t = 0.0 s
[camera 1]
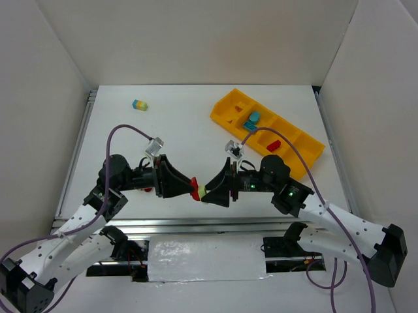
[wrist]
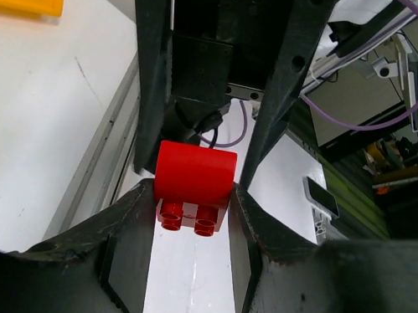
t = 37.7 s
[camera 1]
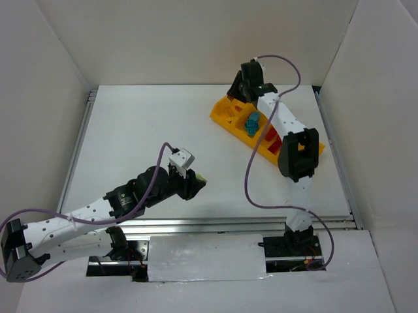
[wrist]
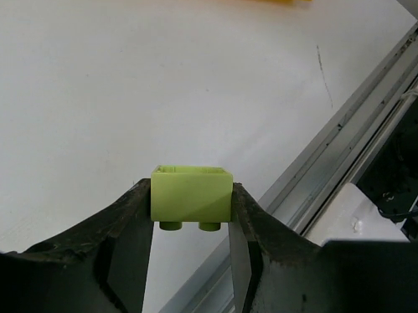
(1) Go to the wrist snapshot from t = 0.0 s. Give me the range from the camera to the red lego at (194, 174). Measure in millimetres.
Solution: 134
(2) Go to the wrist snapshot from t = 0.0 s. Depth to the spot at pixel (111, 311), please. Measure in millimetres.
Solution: 78
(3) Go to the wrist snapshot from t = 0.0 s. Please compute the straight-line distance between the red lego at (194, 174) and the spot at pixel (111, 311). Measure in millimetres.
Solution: 66
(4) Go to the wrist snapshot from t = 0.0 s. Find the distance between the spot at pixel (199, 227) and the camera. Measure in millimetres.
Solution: 149
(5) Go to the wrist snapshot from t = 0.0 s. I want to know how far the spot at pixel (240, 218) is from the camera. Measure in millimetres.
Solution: 102
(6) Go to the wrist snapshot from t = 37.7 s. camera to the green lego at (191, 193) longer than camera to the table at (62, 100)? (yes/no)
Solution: no
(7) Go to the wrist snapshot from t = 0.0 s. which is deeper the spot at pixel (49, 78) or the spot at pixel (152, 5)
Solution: spot at pixel (49, 78)
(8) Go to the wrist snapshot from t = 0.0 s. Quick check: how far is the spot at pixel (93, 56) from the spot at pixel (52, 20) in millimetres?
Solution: 85
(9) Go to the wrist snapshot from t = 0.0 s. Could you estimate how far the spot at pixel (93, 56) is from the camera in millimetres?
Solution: 568
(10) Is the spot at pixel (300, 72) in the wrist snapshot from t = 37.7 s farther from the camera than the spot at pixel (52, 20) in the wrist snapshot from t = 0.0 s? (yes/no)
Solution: no
